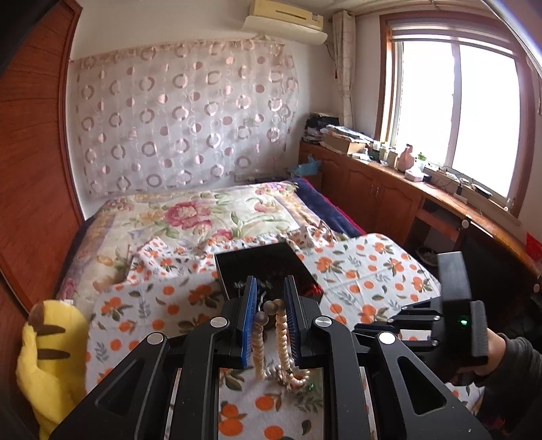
The scene depth at the spot at pixel (213, 80) is 153.0 centimeters.
The scene depth at the spot at pixel (145, 211) is 106.8 centimeters.
The scene depth at the spot at pixel (227, 153) is 198.7 centimeters.
The scene depth at the spot at pixel (189, 159) is 185.8 centimeters.
The scene depth at the spot at pixel (136, 74) is 118.1 centimeters.
The scene depth at the spot at pixel (339, 315) is 30.1 centimeters.
